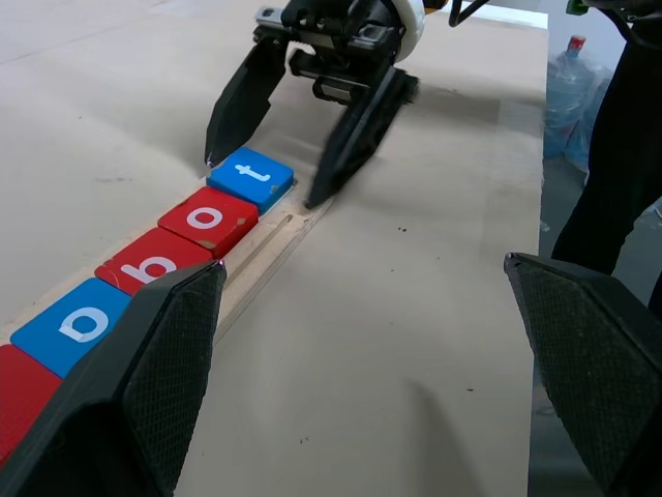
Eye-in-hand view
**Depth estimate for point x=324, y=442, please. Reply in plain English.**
Around 12.0 cm.

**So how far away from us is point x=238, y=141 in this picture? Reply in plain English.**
Approximately 22.4 cm.

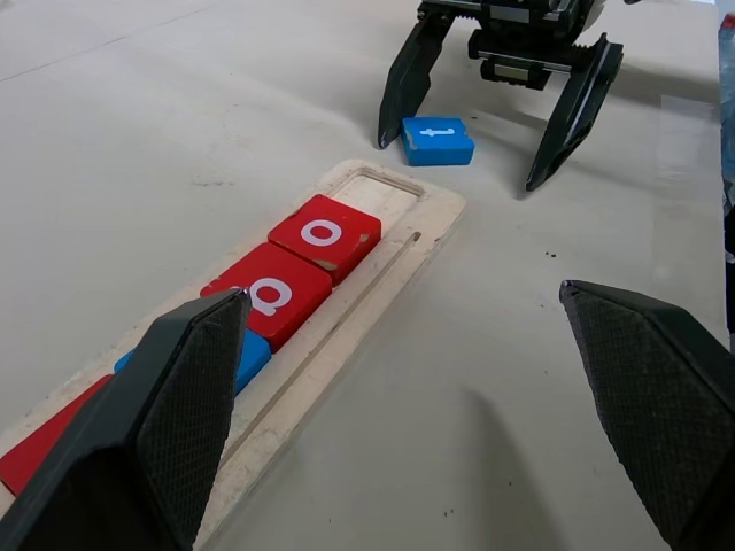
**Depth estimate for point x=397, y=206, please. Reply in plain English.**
Around 19.5 cm.

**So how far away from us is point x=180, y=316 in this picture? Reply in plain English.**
Approximately 7.9 cm.

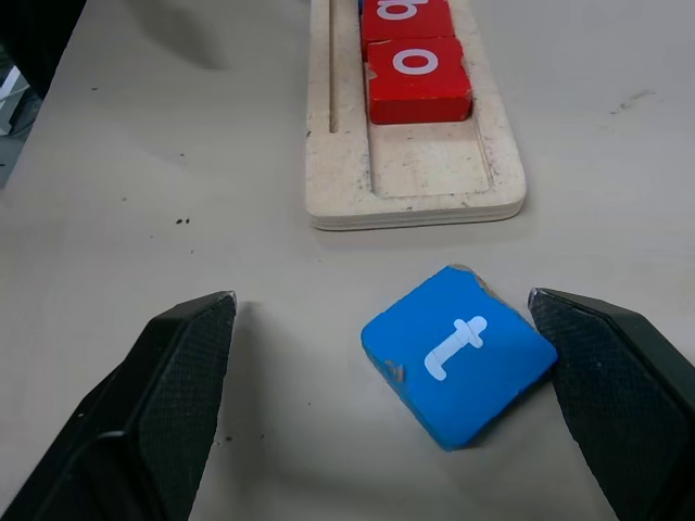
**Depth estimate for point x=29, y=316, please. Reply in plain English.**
Around 11.1 cm.

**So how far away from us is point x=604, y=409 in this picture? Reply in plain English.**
Approximately 7.5 cm.

